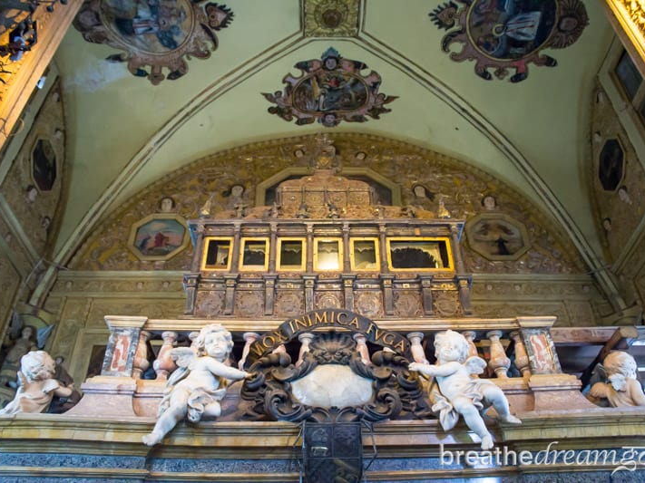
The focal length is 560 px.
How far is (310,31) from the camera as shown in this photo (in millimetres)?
11845

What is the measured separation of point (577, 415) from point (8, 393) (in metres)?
8.86

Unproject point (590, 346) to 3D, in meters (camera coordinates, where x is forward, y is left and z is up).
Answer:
(5.78, -2.79, -1.10)

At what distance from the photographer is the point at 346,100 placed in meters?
13.3

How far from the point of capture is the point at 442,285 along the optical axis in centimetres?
843

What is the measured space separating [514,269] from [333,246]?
4686mm

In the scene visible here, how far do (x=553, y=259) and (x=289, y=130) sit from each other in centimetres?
680

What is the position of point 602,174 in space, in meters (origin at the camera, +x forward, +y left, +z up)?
(11.79, -5.96, 1.43)

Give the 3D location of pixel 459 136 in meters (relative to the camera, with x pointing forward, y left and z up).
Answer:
(13.04, -3.20, 2.46)

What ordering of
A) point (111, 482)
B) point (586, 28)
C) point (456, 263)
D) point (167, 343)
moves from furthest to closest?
point (586, 28)
point (456, 263)
point (167, 343)
point (111, 482)

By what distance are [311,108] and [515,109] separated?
466 cm

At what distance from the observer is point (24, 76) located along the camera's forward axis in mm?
5744

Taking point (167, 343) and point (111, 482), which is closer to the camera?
point (111, 482)

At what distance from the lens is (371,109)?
13.3 metres

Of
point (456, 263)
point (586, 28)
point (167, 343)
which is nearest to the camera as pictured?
point (167, 343)

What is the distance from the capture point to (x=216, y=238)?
931cm

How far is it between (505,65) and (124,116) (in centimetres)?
819

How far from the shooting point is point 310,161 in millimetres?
13049

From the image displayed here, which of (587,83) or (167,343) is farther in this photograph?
(587,83)

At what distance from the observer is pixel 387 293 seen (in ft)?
27.7

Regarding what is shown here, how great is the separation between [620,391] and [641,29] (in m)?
3.93

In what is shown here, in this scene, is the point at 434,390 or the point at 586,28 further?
the point at 586,28

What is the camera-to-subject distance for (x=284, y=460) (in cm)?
468
